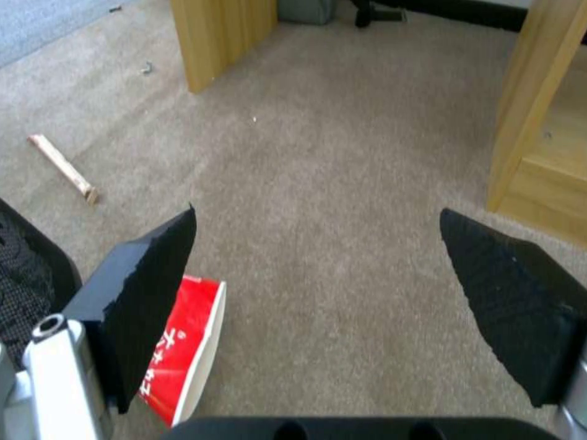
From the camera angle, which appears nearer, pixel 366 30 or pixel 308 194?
pixel 308 194

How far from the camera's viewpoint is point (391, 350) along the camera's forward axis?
38.4 cm

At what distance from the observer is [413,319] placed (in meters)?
0.406

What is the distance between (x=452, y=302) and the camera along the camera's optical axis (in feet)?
1.366

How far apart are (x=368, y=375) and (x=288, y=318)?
118 mm

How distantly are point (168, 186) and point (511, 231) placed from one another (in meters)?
0.604

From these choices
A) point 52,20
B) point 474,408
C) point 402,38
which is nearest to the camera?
point 474,408

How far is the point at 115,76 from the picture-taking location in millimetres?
805

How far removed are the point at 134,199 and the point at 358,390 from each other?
45.6cm

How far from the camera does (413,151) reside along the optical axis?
596 millimetres

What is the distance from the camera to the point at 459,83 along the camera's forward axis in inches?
28.69

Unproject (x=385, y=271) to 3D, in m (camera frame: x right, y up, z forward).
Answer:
(0.138, -0.059, 0.448)

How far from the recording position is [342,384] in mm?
364

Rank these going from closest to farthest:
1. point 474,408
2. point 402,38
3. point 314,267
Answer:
point 474,408
point 314,267
point 402,38

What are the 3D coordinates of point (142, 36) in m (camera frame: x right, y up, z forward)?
(-0.479, 0.435, 0.940)

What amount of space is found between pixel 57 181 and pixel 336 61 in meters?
0.677

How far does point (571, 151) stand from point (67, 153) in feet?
2.978

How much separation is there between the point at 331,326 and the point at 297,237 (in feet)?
0.423

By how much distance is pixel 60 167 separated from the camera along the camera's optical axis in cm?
58.6

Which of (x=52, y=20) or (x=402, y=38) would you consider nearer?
(x=402, y=38)

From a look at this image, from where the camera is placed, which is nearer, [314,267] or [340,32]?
[314,267]

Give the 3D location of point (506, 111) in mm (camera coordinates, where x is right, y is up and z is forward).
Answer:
(407, 156, 564)

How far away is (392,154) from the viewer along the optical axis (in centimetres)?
59.4
